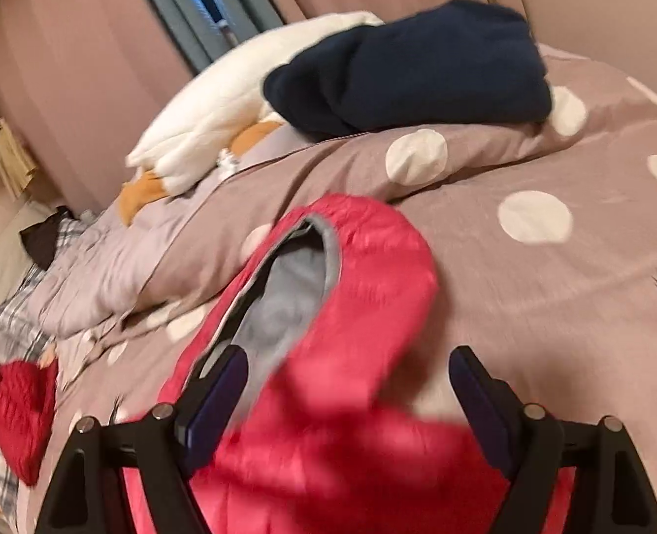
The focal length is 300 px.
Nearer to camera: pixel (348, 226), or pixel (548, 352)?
Pixel (548, 352)
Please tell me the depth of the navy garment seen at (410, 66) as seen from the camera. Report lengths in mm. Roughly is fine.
247 millimetres
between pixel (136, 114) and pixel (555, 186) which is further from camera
Pixel (136, 114)
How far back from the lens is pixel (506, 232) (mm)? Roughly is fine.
215 millimetres
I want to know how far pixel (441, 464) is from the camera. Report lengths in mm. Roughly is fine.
118 millimetres
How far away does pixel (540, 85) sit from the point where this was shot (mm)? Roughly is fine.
203 millimetres
